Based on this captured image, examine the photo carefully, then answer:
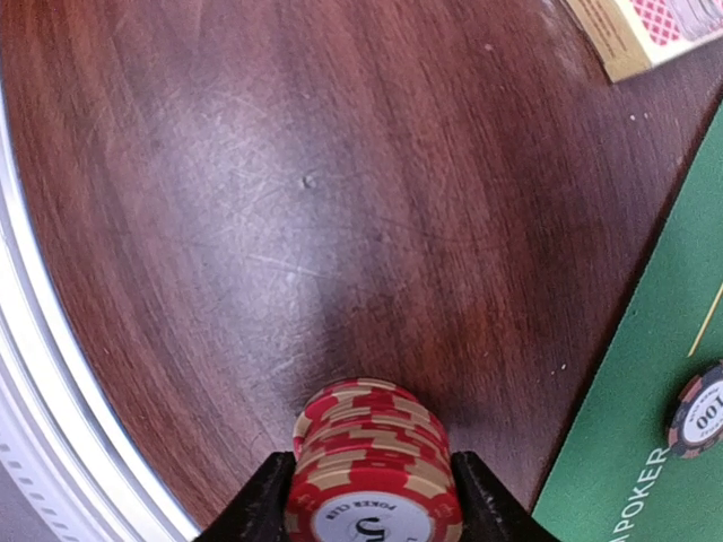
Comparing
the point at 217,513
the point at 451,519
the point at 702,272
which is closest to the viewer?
the point at 451,519

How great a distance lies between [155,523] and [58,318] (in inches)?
3.85

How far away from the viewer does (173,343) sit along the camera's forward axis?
4.09 inches

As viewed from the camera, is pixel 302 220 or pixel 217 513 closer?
pixel 302 220

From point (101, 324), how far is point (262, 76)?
93 mm

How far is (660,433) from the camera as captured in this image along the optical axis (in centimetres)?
9.9

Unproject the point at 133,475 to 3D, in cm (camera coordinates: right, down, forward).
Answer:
(-9.4, 8.4, 11.9)

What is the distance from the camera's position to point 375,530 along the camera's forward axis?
0.07 metres

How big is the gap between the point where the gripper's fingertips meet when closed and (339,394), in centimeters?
2.4

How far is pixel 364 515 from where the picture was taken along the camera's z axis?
6.5cm

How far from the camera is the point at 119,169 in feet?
0.31

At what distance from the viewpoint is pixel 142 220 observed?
96mm

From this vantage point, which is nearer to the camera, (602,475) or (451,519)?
(451,519)

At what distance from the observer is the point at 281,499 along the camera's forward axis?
0.231 feet

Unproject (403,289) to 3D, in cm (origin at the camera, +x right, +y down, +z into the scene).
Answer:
(0.9, 0.5, 9.6)

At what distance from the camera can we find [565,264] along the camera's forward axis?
3.62 inches

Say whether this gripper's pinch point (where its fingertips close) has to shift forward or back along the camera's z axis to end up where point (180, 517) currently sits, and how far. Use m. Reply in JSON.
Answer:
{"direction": "forward", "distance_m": 0.030}

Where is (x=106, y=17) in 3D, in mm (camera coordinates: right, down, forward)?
(-82, -79, 83)

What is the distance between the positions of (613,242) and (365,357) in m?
0.07

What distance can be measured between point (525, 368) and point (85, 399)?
0.15m

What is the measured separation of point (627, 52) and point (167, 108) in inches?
4.68

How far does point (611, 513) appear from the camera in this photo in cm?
10.8

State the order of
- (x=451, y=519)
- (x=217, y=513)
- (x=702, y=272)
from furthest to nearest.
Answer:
(x=217, y=513) > (x=702, y=272) > (x=451, y=519)

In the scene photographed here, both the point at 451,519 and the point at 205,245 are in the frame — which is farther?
the point at 205,245

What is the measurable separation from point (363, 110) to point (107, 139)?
7.6 cm

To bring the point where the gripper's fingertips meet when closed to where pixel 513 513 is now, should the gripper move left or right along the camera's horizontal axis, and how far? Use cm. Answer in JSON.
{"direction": "right", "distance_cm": 2.6}

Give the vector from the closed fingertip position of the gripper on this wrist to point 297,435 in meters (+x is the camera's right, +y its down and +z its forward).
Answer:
(-0.021, -0.008, 0.007)
